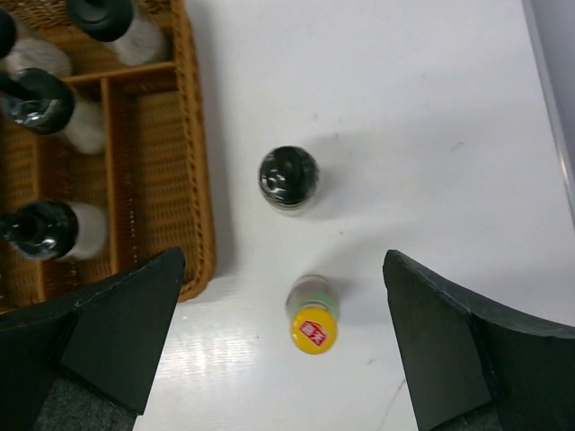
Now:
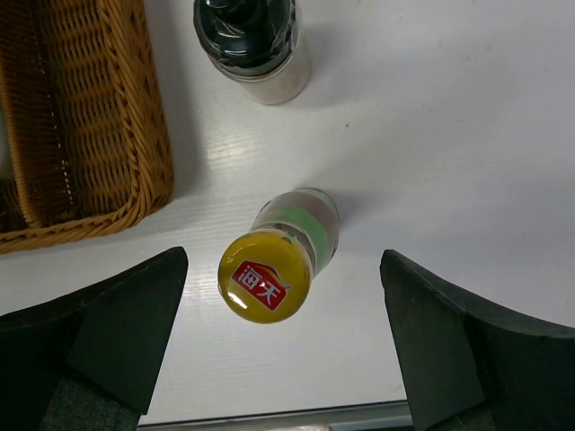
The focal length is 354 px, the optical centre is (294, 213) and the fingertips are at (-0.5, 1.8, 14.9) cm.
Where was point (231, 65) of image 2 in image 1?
[279, 202]
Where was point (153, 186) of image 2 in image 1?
[211, 270]
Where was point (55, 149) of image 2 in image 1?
[131, 238]
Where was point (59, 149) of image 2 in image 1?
[133, 237]
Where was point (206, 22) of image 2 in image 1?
[269, 181]
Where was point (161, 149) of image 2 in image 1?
[212, 243]
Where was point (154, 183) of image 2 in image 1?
[210, 268]
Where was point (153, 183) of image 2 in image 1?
[211, 269]
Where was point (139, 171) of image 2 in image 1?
[203, 259]
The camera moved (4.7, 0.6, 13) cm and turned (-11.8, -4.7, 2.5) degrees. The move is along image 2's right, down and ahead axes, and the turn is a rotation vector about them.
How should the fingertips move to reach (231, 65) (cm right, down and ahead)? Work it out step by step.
Match in image 1: (279, 202)
Lens distortion: small
Corrected for the turn = (279, 202) rotated by (11.8, 4.7, -2.5) degrees = (306, 128)
Disparity in x = 306 - 231 = 75 px
Pixels from centre = 306 - 294 = 12 px
Depth = (focal length · move right - pixels from centre · move ahead) / disparity = (354 · 4.7 - 12 · 13) / 75 = (1663.8 - 156) / 75 = 1507.8 / 75 = 20.1 cm
Right of the camera = (x - centre x) · depth / focal length = (231 - 294) · 20.1 / 354 = -3.6 cm
Down from the camera = (y - centre y) · depth / focal length = (65 - 213) · 20.1 / 354 = -8.4 cm
From the fingertips = (right, down, depth) - fingertips = (-3.6, -8.4, 20.1) - (-0.5, 1.8, 14.9) = (-3.1, -10.2, 5.2) cm
Is that point where the fingertips would close? no
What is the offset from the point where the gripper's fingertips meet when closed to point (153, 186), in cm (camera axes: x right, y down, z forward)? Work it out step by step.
Match in image 1: (211, 270)
Lens distortion: small
Corrected for the turn = (211, 270) rotated by (11.8, 4.7, -2.5) degrees = (243, 199)
Disparity in x = 243 - 153 = 90 px
Pixels from centre = 243 - 294 = -51 px
Depth = (focal length · move right - pixels from centre · move ahead) / disparity = (354 · 4.7 - (-51) · 13) / 90 = (1663.8 - (-663)) / 90 = 2326.8 / 90 = 25.9 cm
Right of the camera = (x - centre x) · depth / focal length = (153 - 294) · 25.9 / 354 = -10.3 cm
Down from the camera = (y - centre y) · depth / focal length = (186 - 213) · 25.9 / 354 = -2.0 cm
From the fingertips = (right, down, depth) - fingertips = (-10.3, -2.0, 25.9) - (-0.5, 1.8, 14.9) = (-9.8, -3.8, 11.0) cm
Is that point where the fingertips would close? no
